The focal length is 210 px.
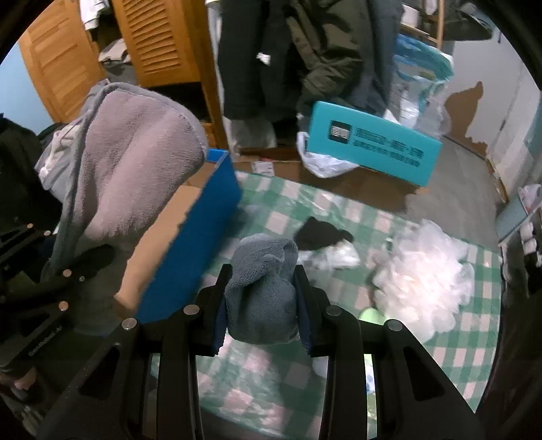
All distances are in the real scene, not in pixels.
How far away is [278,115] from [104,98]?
51.9 centimetres

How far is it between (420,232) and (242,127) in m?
0.699

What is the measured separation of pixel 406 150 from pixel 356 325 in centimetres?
50.2

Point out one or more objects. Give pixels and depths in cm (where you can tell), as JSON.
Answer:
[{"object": "teal box", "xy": [372, 145], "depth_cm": 43.0}, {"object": "checked tablecloth", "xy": [440, 358]}, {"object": "blue-grey knitted cloth", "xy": [261, 288], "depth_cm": 9.8}]

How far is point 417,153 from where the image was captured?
1.277 ft

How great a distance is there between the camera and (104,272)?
0.401 ft

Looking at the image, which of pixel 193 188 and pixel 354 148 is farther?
pixel 354 148

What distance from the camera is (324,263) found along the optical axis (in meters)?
0.269

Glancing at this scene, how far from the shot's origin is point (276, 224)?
33.8 cm

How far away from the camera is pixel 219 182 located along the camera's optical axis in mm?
292

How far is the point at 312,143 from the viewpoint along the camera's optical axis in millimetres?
492

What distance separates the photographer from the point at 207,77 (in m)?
0.631

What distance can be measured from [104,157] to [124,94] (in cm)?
5.2

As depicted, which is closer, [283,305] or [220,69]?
[283,305]

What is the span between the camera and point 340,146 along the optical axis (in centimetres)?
46.6

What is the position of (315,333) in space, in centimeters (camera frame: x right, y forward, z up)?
(2.0, 6.7, -4.2)

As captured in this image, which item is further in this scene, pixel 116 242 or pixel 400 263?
pixel 400 263

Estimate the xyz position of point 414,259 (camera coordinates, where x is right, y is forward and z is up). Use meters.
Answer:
(0.190, 0.209, -0.050)
